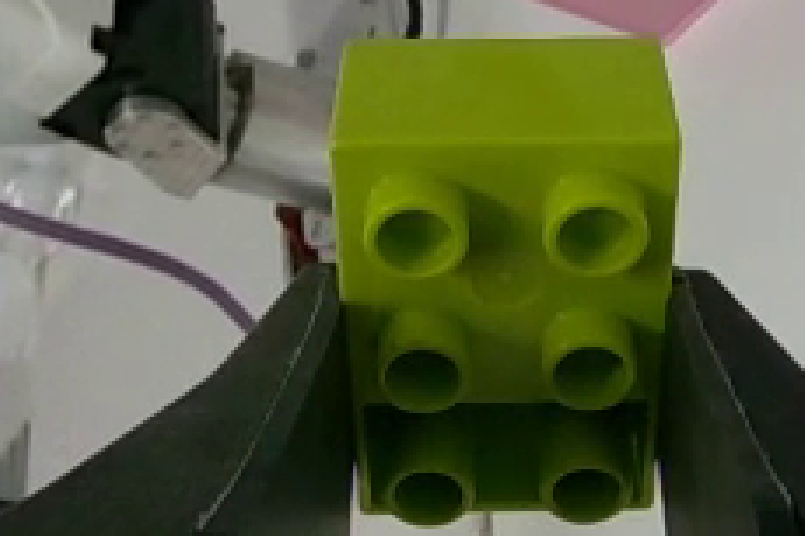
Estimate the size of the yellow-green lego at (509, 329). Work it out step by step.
Actual span ≈ 4.7 cm
Opposite edges: (505, 44), (513, 510)
Span in pixels = √((513 − 505)² + (510 − 44)²) = 466 px
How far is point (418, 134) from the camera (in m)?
0.121
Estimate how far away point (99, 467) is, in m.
0.090
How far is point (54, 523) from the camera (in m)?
0.080
